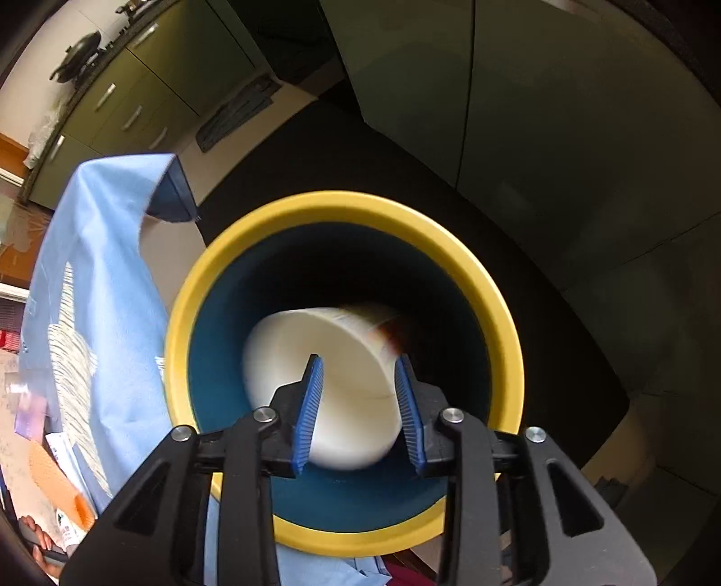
What's the length of the vector from pixel 396,70 to pixel 300,524?
A. 134.7 cm
B. 251.5 cm
C. 38.6 cm
D. 72.2 cm

D.

Which is nearer in depth, pixel 396,70 or pixel 591,323?
A. pixel 396,70
B. pixel 591,323

A.

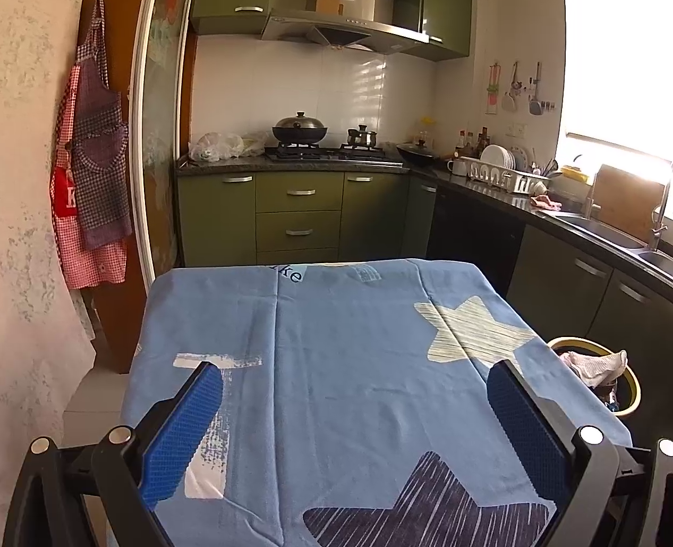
What's the length of the vector from pixel 589,93 to pixel 166,207?
A. 465.7 cm
B. 214.5 cm

B.

Which is nearer in depth, pixel 166,207 or pixel 283,83?
A. pixel 166,207
B. pixel 283,83

A.

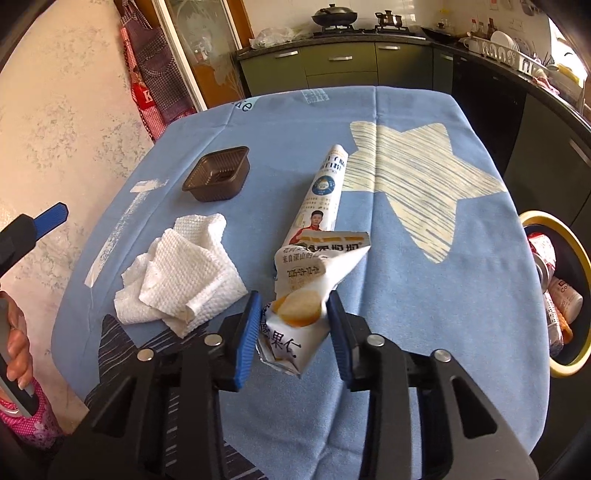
What's the length of the vector from pixel 166,275 to pixel 322,386?
A. 30.4 cm
B. 15.3 cm
C. 7.7 cm
D. 60.3 cm

B.

Which is nearer in depth, pixel 322,386 or pixel 394,62?
A. pixel 394,62
B. pixel 322,386

B.

